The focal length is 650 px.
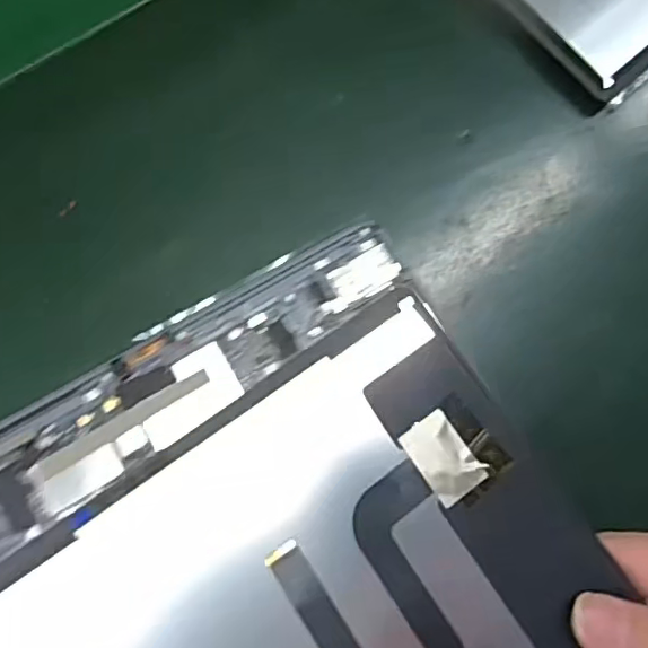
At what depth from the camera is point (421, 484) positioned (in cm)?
25.1

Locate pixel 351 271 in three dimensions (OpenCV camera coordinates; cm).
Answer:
(1.2, -2.5, 29.0)

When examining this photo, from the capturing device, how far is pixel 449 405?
0.26m

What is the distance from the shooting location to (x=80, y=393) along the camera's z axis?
0.27 m

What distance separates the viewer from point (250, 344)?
280 mm

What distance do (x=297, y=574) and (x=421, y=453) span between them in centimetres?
6.2

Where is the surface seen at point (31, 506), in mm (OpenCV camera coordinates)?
(-113, 68, 262)

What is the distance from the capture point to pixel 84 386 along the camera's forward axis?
27.2 cm

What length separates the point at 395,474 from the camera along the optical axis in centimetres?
25.4

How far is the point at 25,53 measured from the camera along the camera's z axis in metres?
0.36

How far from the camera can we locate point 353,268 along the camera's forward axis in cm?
29.0

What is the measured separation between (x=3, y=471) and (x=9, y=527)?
0.068 feet

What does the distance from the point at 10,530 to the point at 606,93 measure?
0.34 metres

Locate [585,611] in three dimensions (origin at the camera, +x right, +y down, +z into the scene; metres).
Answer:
(0.089, 0.095, 0.235)

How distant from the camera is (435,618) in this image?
24.3cm
